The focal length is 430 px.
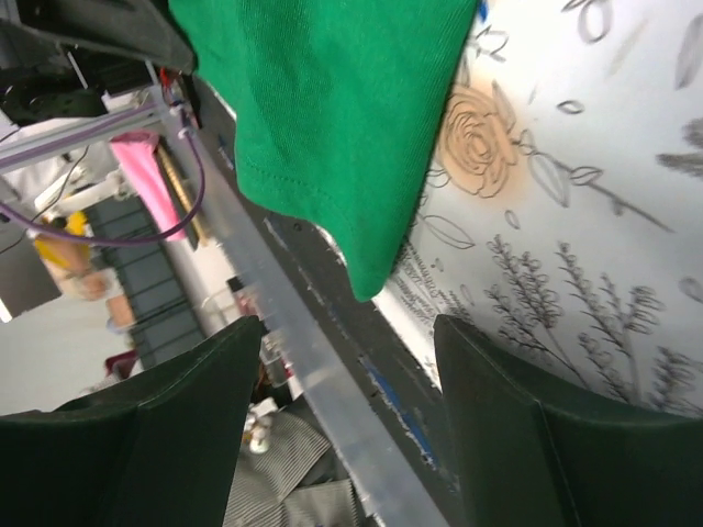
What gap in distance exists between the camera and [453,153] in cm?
10.6

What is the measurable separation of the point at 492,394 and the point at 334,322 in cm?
20.4

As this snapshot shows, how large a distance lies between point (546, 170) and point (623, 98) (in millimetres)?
20

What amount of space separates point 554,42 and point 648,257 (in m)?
0.04

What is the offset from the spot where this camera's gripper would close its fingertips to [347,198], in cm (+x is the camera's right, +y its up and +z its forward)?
(0.0, 4.4, 0.5)

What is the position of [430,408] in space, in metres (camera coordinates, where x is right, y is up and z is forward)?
(0.038, -0.068, 0.207)

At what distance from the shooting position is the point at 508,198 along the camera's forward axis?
0.10 metres

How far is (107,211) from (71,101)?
2668mm

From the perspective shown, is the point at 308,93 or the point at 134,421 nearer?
the point at 134,421

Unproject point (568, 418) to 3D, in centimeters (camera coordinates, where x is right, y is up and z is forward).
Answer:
(3.1, -2.1, 6.1)

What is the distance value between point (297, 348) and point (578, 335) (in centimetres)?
47.4

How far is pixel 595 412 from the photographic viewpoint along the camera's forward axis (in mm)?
67

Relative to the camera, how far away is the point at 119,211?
272.3cm

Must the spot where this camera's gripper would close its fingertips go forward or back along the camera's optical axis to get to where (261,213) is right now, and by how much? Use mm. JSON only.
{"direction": "forward", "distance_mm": 190}

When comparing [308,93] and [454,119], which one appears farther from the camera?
[308,93]

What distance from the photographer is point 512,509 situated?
0.08 metres

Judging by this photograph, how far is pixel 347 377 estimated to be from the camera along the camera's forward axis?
33.9cm

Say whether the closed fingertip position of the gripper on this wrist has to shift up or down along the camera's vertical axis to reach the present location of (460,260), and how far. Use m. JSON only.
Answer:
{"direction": "up", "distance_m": 0.021}

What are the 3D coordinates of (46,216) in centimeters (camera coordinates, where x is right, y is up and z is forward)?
(-94.2, 15.9, 131.7)

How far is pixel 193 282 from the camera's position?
2624mm

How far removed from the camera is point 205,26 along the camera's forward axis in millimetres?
210

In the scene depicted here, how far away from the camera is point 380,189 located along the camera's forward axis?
130 mm

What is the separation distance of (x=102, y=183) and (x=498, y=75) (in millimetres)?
1523

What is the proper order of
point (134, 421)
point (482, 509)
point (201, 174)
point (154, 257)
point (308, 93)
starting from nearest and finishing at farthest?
point (134, 421) → point (482, 509) → point (308, 93) → point (201, 174) → point (154, 257)

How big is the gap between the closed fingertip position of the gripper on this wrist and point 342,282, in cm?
9.1

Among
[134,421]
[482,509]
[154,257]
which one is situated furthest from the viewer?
[154,257]

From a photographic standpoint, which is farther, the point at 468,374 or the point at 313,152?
the point at 313,152
